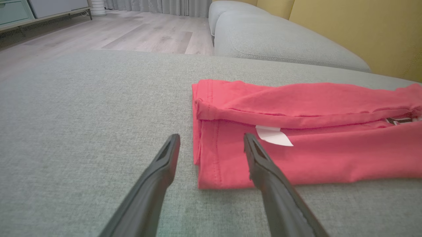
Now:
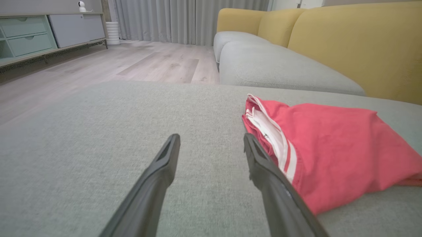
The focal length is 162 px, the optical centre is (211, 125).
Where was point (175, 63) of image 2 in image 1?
[167, 36]
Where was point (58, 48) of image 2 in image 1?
[36, 18]
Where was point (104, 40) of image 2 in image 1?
[88, 10]
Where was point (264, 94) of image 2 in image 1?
[264, 67]
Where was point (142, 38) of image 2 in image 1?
[130, 8]
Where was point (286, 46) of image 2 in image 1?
[288, 18]
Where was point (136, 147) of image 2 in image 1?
[96, 132]
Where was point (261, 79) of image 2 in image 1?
[260, 52]
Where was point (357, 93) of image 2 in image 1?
[364, 71]
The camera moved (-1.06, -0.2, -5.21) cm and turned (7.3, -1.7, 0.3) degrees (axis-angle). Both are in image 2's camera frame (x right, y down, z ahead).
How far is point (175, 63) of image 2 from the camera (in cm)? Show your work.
Match in image 1: (167, 36)
Lens distortion: small
With the camera's turn undone = (167, 36) rotated by (-7.3, 1.7, -0.3) degrees = (174, 62)
Disparity in x = 174 - 175 = -1 px, too small to triangulate
Depth by eye ≈ 199.0 cm
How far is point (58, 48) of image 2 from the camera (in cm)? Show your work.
Match in image 1: (36, 18)
Lens distortion: too large to triangulate
Depth by eye ≈ 162.6 cm
